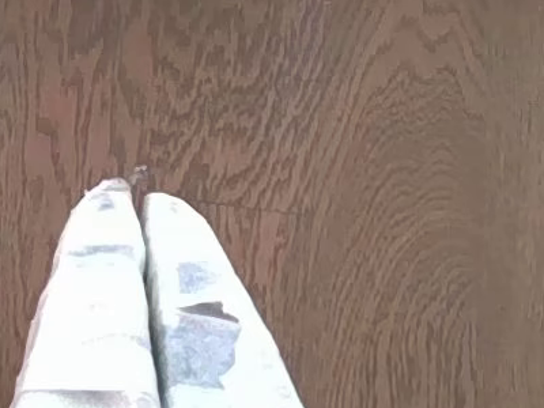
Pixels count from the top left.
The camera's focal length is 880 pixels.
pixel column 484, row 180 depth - 754 mm
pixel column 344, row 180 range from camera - 721 mm
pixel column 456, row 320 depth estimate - 723 mm
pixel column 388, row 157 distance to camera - 735 mm
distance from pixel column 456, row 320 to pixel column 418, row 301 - 33 mm
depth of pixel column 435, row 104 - 756 mm
